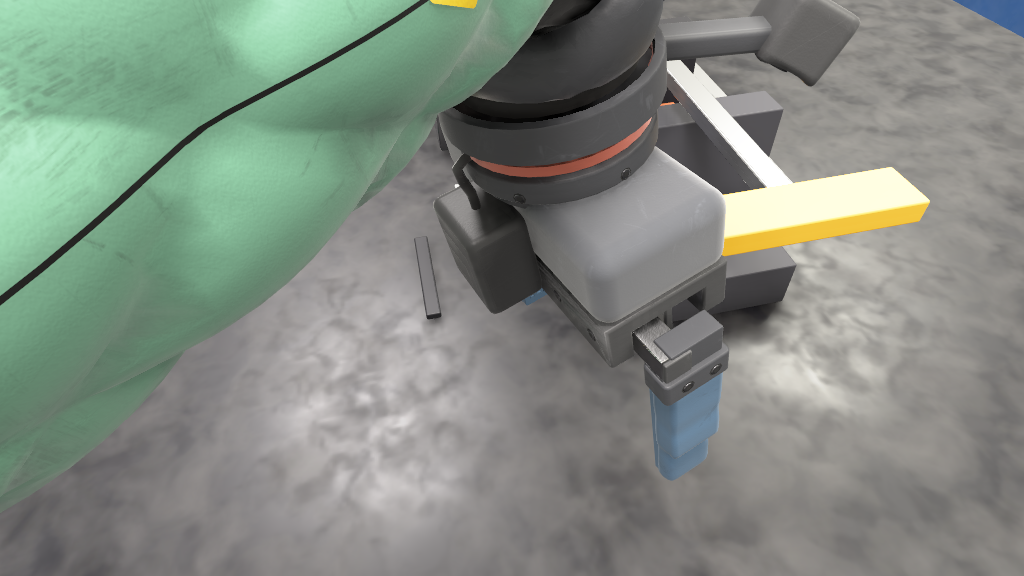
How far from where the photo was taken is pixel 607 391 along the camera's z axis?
0.545 m

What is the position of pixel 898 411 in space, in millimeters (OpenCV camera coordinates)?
(325, 104, 520)

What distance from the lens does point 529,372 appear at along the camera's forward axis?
1.845 feet

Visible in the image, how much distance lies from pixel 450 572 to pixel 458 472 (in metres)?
0.077

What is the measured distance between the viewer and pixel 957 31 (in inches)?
40.02

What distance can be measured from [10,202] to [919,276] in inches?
28.93

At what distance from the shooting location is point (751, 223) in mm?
381

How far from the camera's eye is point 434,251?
0.682 m

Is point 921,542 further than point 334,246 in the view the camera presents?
No

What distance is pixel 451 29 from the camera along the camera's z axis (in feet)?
0.300

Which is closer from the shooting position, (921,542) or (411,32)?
(411,32)

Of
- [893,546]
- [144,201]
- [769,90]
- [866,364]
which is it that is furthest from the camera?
[769,90]

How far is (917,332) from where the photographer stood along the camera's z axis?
57.9 cm

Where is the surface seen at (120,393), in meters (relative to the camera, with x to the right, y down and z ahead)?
(-0.055, 0.015, 0.087)

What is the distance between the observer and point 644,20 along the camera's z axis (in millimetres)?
146

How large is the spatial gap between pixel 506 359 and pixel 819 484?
0.900ft

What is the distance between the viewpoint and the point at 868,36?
1.015 metres

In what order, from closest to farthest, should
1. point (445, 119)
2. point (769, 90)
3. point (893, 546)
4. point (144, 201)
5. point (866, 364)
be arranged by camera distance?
point (144, 201)
point (445, 119)
point (893, 546)
point (866, 364)
point (769, 90)

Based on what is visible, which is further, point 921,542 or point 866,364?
point 866,364

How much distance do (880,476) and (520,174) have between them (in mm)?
452

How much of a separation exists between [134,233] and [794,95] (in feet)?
3.200

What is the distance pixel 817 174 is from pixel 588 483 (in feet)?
1.664

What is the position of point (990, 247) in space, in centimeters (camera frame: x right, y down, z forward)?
(50.7, -4.3, 65.6)
